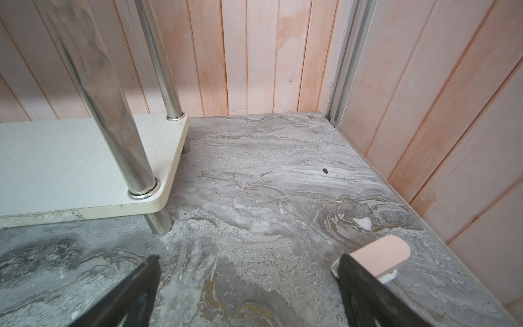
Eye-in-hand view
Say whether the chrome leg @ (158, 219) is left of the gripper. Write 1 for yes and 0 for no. 1
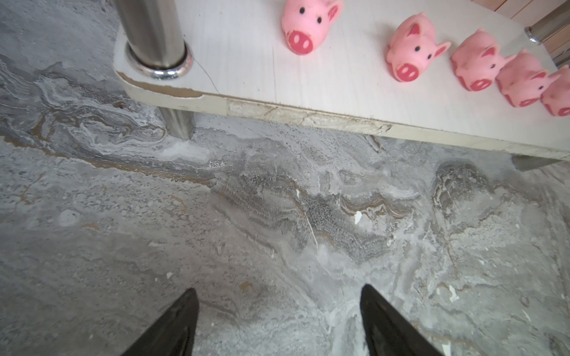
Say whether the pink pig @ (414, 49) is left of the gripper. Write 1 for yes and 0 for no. 0
